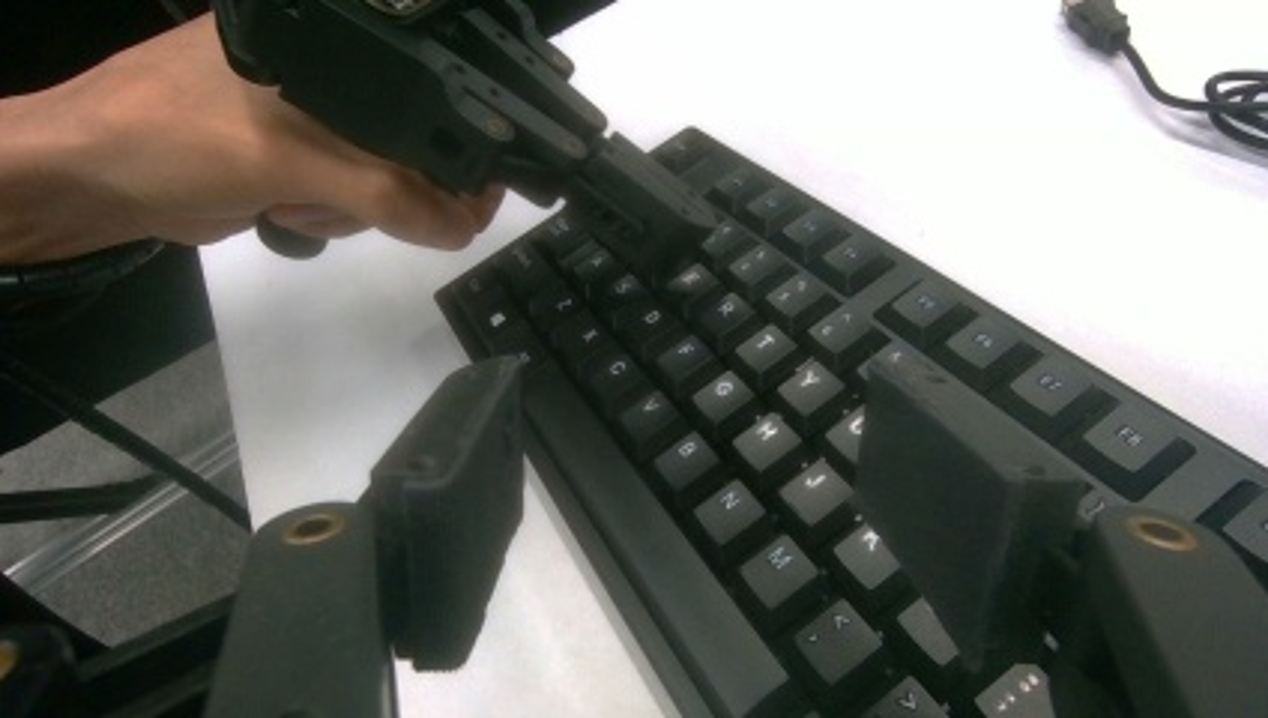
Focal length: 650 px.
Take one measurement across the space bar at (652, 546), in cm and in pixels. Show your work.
Actual size ≈ 1.6 cm
Edges: (625, 566), (676, 530)
Apparent size = √((676 − 625)² + (566 − 530)²) = 62 px
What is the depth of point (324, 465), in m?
0.23
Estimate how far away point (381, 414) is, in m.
0.24
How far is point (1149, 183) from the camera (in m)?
0.21
